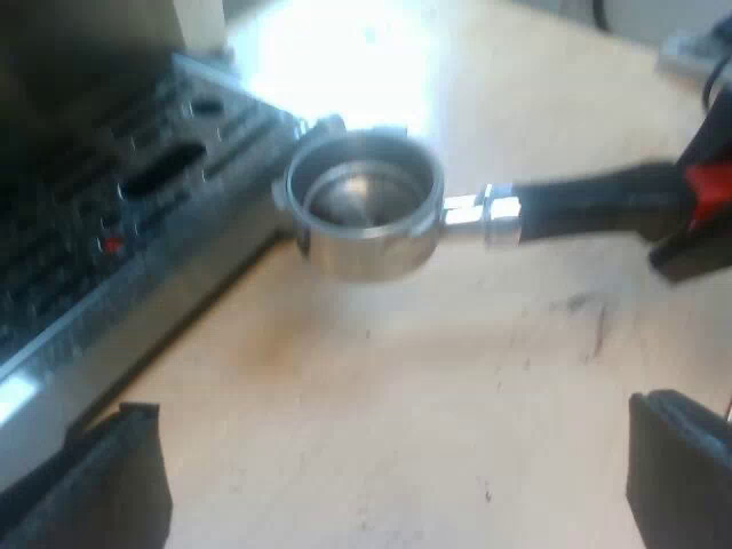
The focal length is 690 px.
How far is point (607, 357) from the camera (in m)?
0.37
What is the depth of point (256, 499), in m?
0.31
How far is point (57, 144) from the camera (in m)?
0.38
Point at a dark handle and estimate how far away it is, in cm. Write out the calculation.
Position in the image: (646, 199)
Endpoints: (522, 223), (695, 195)
Size in pixels = √((695 - 522)² + (223 - 195)²) = 175 px
Physical size ≈ 6.8 cm
Distance = focal length · physical size / size in pixels = 690 · 6.8 / 175 = 26.8 cm
